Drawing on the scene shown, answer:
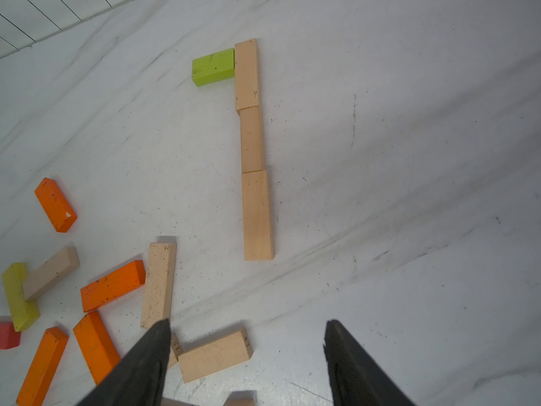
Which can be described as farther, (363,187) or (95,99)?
(95,99)

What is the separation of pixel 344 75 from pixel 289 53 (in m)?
0.074

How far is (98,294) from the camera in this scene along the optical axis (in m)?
0.260

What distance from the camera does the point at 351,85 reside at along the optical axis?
264 mm

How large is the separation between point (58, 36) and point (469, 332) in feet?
2.390

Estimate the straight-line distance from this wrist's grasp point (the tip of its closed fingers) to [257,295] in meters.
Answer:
0.148

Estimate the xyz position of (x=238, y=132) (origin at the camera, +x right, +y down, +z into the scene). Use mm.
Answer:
(-41, -82, 281)

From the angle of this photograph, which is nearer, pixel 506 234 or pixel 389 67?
pixel 506 234

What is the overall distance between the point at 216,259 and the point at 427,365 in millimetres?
208

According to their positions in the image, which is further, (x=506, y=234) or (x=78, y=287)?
(x=78, y=287)

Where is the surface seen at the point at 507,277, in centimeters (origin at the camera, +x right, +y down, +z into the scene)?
(18.9, 5.6, 20.5)

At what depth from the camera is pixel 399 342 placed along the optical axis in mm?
208

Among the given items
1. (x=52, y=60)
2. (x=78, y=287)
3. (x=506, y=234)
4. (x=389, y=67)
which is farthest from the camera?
(x=52, y=60)

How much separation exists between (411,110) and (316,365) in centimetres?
25.0

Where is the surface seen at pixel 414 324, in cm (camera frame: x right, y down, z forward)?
(12.2, 9.8, 20.9)

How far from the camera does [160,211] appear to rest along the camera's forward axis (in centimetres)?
28.0

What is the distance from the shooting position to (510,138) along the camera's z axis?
225 mm

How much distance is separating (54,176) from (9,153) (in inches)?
5.58

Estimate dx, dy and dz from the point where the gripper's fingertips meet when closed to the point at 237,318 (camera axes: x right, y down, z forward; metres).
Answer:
(-0.027, 0.063, 0.142)

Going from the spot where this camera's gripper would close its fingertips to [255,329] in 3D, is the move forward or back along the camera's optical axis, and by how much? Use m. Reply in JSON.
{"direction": "forward", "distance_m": 0.136}

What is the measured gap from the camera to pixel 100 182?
0.310m

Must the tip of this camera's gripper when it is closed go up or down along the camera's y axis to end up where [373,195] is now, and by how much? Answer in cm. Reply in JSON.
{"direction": "up", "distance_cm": 5.8}

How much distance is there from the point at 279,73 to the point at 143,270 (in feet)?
0.926

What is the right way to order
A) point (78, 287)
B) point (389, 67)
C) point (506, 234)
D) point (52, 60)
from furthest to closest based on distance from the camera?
point (52, 60) → point (78, 287) → point (389, 67) → point (506, 234)

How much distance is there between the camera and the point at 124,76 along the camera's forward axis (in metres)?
0.342

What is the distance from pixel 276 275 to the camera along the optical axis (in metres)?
0.238

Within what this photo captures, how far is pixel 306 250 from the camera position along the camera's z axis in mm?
237
